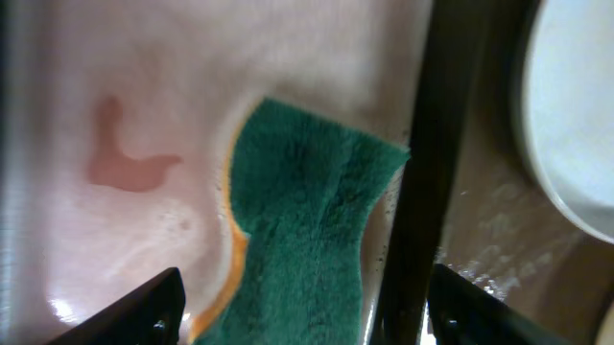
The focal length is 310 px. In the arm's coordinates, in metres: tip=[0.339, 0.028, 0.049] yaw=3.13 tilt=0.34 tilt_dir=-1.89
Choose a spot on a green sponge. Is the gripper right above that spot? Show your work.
Green sponge: pixel (307, 220)
Going straight down, the gripper lands at: (297, 251)
Offset right in the image ≈ 0.004 m
Offset up in the image ≈ 0.012 m
Image right, in the arm's axes = (cos(yaw), sin(yaw)) = (cos(3.13), sin(3.13)) = (-1.000, 0.012)
Image up, in the arm's axes = (-sin(yaw), cos(yaw)) = (-0.012, -1.000)
Move = offset right * image right + offset up * image up = 0.004 * (-1.000, 0.012) + 0.012 * (-0.012, -1.000) = (-0.004, -0.012) m
New position = tip + move = (0.339, 0.028) + (-0.004, -0.012) = (0.335, 0.016) m
Distance to move = sqrt((-0.004)^2 + (-0.012)^2) = 0.013 m
Lined up (within 0.02 m)? 0.013 < 0.02, so yes
